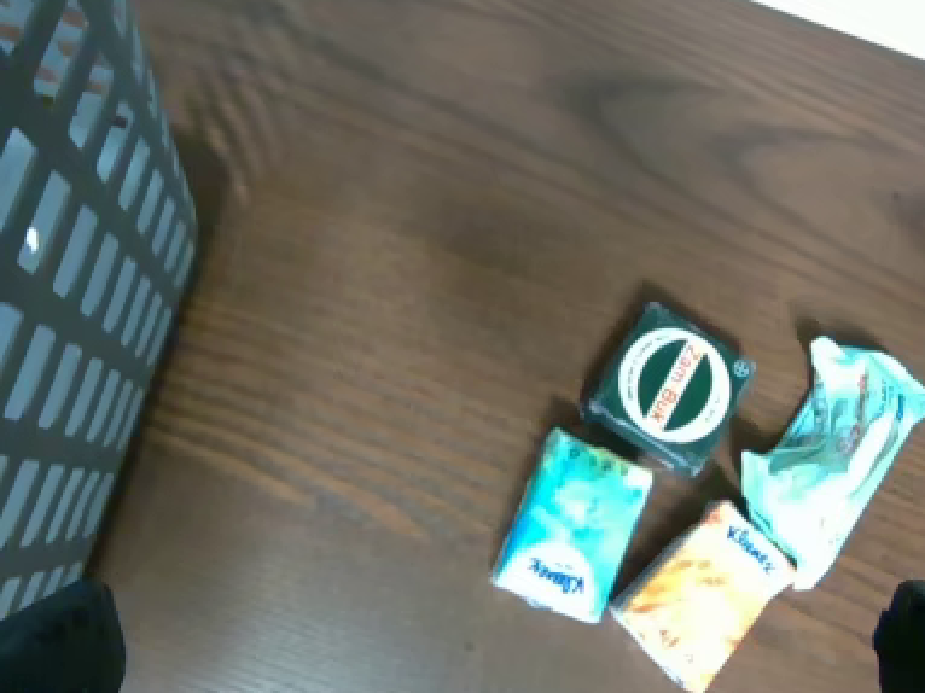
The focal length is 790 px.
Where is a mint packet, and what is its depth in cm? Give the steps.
Position in the image: (588, 491)
Endpoints: (543, 606), (601, 450)
Apparent size = √((601 − 543)² + (606 − 450)²) = 166 px
True size ≈ 7.5 cm
Distance = focal length × true size / apparent size = 790 × 7.5 / 166 = 35.7 cm
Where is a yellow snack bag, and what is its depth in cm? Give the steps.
Position in the image: (694, 602)
Endpoints: (650, 654), (765, 540)
Apparent size = √((765 − 650)² + (654 − 540)²) = 162 px
True size ≈ 7.4 cm
Distance = focal length × true size / apparent size = 790 × 7.4 / 162 = 36.1 cm
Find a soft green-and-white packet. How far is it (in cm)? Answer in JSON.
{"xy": [807, 484], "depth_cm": 36.2}
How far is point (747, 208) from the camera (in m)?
0.43
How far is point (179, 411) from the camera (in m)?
0.38
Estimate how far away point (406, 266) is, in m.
0.41
